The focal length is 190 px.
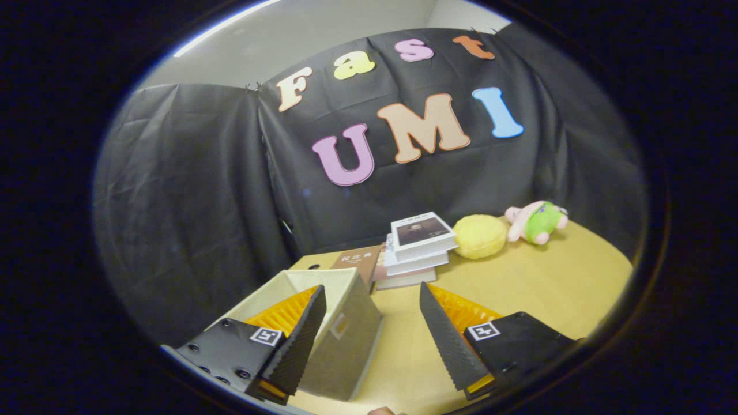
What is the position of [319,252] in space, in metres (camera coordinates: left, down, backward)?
(0.335, 0.267, -1.106)

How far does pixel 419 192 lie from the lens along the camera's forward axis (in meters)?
0.919

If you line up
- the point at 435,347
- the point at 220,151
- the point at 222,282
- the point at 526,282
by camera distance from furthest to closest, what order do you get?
the point at 220,151 → the point at 222,282 → the point at 526,282 → the point at 435,347

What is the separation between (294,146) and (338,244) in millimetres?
731

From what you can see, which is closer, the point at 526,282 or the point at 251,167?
the point at 526,282

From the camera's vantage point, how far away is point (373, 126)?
0.862 metres

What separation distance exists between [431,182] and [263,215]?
93.1 cm

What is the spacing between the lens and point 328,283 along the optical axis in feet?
1.104

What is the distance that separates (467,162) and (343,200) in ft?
2.249

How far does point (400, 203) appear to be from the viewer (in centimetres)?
96.2

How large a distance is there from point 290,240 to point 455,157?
1078 millimetres

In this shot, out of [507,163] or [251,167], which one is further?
[251,167]

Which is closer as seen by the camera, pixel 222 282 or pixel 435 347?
pixel 435 347

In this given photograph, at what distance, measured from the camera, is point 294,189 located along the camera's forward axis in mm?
1037

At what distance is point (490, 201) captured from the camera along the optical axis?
0.802 meters

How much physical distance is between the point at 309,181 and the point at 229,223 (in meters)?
0.532

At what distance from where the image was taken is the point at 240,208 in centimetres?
83.9

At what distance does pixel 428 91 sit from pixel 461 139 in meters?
0.337

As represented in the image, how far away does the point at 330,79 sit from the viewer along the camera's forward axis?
0.815 m

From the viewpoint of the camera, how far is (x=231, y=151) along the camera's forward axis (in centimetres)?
80.2

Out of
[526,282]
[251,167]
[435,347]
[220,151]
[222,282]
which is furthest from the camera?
[251,167]

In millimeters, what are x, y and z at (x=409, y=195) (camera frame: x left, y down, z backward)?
(-175, -114, -937)

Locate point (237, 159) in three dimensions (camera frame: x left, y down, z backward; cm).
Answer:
(79.2, -36.7, -83.8)
